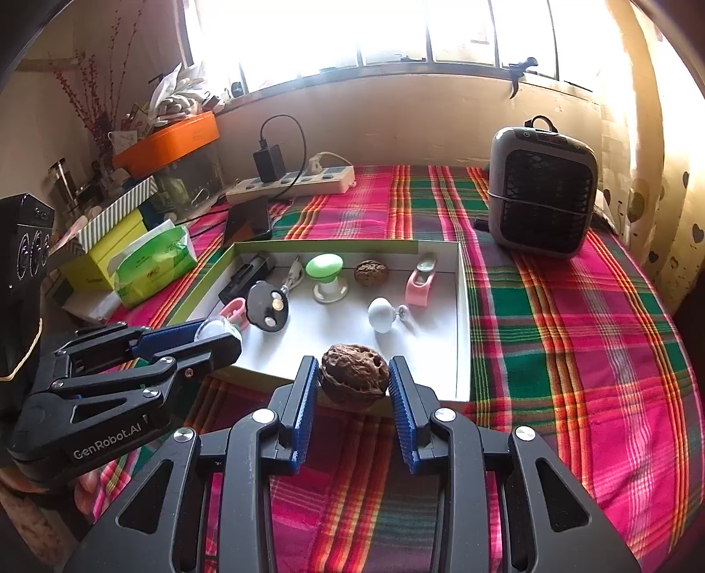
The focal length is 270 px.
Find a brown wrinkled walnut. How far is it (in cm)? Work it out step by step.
Position in the image: (356, 374)
Edges: (353, 405), (356, 344)
Size in the image = √((356 − 353)² + (405 − 344)²) = 61 px
True size ≈ 2.5 cm
Depth = focal length × true size ÷ size in the image = 270 × 2.5 ÷ 61 = 11.1 cm
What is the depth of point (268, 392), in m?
0.18
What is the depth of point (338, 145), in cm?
52.7
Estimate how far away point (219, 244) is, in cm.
37.1
